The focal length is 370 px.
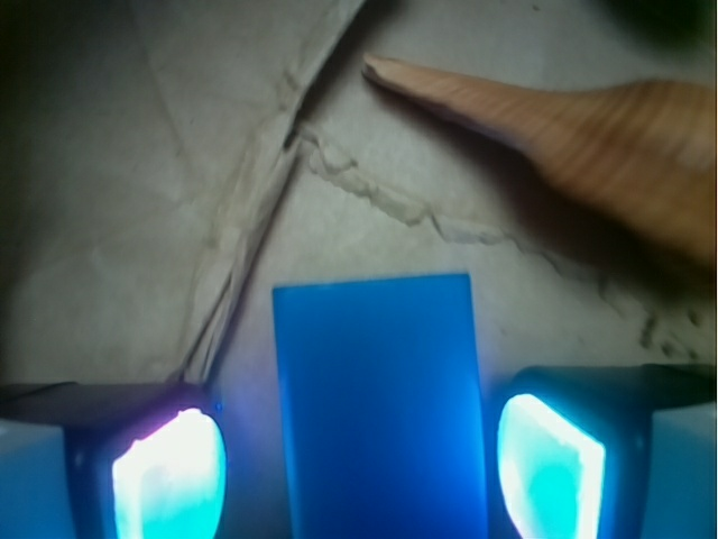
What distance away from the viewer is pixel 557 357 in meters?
0.066

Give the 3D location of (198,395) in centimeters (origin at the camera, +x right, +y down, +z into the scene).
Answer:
(-2.5, 2.1, 6.4)

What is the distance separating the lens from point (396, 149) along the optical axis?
6.7 centimetres

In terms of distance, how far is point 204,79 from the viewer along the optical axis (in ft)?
0.220

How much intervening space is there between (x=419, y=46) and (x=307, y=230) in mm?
41

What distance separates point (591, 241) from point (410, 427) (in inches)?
1.89

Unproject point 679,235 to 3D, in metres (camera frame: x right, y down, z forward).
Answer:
(0.054, -0.006, 0.055)

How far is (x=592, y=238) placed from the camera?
66 millimetres

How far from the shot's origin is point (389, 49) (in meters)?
0.068

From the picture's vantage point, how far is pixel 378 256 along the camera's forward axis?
0.067 metres

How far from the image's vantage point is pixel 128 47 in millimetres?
67

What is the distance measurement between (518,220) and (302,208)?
1.55 inches

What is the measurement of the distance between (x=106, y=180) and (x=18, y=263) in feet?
0.078

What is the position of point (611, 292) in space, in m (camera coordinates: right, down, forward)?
(0.050, 0.003, 0.066)

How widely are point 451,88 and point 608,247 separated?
41 mm

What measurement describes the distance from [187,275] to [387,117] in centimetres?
4.6

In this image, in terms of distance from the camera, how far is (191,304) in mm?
66

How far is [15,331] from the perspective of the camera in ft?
0.216
